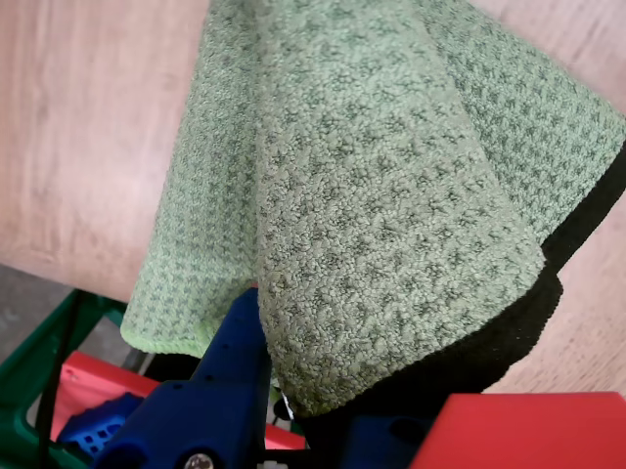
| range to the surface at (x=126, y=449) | 91 millimetres. |
